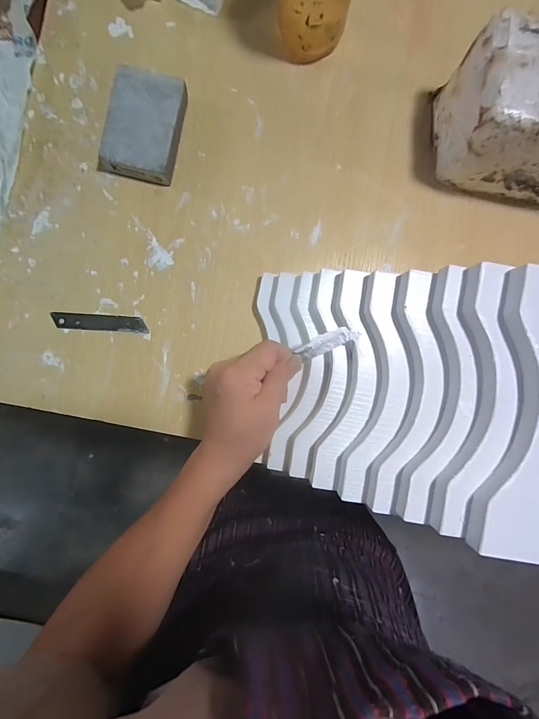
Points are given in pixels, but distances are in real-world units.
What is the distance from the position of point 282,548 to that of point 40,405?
0.318 metres

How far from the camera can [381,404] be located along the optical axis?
285 millimetres

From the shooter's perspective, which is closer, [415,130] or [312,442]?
[312,442]

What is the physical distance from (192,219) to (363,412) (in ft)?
0.879

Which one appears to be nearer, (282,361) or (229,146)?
(282,361)

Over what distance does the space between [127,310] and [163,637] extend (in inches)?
13.27

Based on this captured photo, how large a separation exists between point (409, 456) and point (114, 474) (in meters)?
1.267

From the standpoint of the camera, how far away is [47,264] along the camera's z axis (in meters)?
0.354

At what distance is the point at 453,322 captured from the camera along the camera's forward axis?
250mm

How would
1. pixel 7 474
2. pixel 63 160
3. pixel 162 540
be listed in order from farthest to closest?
pixel 7 474 → pixel 63 160 → pixel 162 540

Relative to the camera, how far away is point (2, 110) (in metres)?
0.363

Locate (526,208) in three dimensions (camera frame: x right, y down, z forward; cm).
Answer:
(29.5, -17.3, 37.8)

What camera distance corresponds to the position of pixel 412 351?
27.4 cm

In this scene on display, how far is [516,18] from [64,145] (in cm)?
43.7

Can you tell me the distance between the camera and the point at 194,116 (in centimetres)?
36.0

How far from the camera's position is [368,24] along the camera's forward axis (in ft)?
1.211

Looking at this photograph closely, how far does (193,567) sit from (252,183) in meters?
0.475

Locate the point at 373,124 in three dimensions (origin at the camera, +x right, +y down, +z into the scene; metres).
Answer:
(0.117, -0.264, 0.370)

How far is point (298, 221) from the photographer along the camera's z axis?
36.4 cm

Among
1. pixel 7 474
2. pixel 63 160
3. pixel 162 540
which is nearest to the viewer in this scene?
pixel 162 540

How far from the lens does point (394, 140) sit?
0.371 metres

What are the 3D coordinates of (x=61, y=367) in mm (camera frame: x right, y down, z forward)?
(-222, 8, 353)
